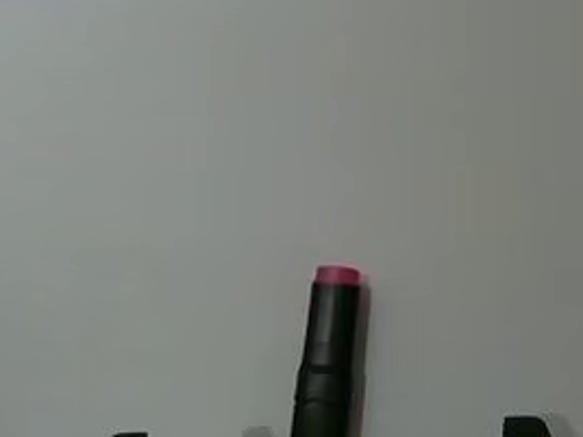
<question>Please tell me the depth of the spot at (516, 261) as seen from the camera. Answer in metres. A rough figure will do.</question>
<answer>0.24 metres</answer>
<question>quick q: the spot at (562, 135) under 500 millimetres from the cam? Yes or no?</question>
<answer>yes</answer>
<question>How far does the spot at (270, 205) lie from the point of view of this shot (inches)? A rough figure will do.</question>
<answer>10 inches</answer>
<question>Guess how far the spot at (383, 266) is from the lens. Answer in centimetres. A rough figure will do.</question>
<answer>25 centimetres</answer>
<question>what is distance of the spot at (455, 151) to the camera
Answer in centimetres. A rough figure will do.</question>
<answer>26 centimetres</answer>
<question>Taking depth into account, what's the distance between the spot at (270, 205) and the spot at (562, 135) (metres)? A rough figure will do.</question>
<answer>0.09 metres</answer>
